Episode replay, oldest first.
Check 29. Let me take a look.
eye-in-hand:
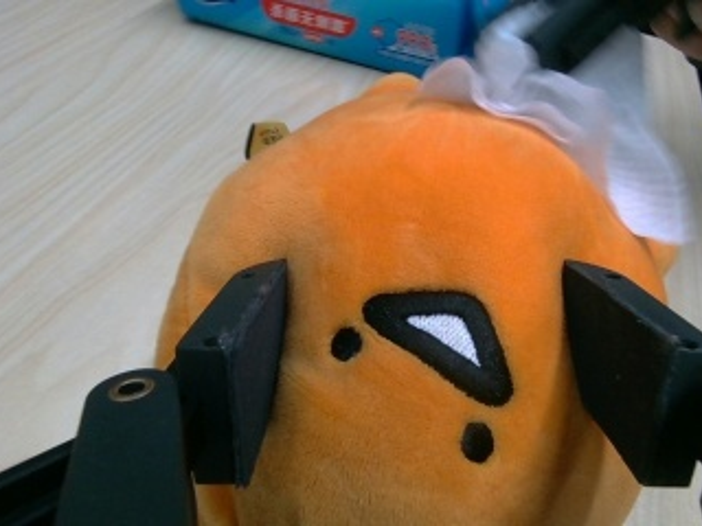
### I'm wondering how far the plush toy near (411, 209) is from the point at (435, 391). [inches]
1.3

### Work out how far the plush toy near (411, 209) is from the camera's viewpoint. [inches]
3.5

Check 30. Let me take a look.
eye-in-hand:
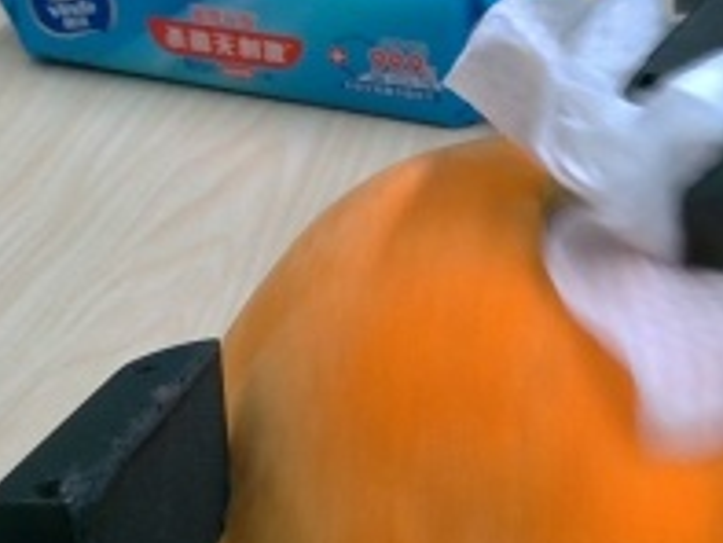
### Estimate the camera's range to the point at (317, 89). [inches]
12.6

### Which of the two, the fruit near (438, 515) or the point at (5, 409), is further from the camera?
point at (5, 409)

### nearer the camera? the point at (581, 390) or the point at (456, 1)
point at (581, 390)

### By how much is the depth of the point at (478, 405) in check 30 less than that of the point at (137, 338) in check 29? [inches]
3.7

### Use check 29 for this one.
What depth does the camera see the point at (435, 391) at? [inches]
3.3

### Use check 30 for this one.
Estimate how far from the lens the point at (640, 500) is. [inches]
3.0

